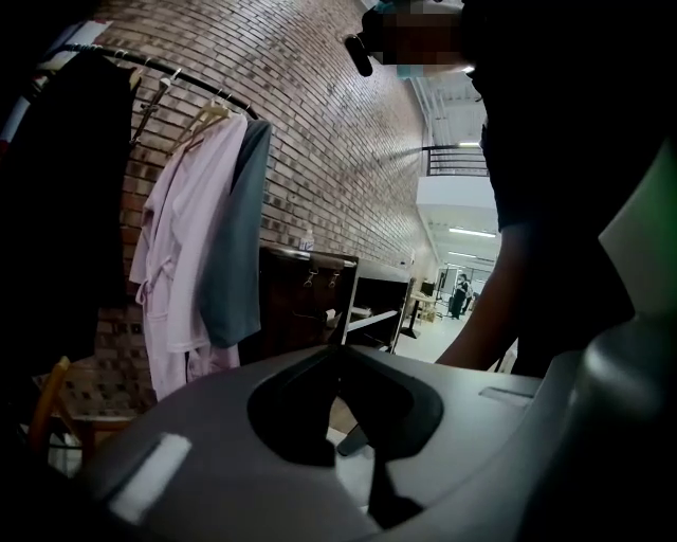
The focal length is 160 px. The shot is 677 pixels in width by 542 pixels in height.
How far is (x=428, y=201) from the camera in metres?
2.649

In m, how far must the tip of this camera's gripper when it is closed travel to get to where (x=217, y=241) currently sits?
0.282

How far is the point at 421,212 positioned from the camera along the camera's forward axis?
309.8 centimetres

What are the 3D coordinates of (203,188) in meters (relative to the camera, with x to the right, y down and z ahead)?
(-0.243, -0.145, 0.220)

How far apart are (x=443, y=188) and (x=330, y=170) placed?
8.593 feet

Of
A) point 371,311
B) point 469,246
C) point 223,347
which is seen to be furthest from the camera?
point 469,246

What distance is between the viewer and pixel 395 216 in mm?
2065

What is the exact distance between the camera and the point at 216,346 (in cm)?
26.0

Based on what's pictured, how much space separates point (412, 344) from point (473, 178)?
130.30 inches

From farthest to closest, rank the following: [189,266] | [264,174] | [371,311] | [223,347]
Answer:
[371,311]
[264,174]
[223,347]
[189,266]

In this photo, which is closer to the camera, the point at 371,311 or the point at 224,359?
the point at 224,359

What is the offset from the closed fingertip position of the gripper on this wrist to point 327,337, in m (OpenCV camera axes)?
(-0.047, 0.188, 0.433)

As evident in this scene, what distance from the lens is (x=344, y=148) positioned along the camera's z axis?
106.9 centimetres

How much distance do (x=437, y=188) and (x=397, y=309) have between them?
2.669 m

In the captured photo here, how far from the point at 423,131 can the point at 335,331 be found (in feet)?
15.271

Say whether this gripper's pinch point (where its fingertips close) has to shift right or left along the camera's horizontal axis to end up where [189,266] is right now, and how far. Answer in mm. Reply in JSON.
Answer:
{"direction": "left", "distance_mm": 265}

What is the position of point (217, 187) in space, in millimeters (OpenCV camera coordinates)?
(-224, -151, 236)

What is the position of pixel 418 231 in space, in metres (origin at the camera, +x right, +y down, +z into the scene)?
(1.792, -0.855, 3.311)

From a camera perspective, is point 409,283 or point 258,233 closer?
point 258,233

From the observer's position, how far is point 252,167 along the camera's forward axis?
0.882ft

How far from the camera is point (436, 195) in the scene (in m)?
2.563

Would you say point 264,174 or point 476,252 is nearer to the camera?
point 264,174

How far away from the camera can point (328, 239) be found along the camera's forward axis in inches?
44.86

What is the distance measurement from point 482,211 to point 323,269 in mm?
3288

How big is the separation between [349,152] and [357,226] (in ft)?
2.038

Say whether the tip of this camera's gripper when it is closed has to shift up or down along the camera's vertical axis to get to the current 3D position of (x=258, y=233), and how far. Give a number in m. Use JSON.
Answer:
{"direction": "up", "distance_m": 0.130}

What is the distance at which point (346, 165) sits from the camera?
1.127 meters
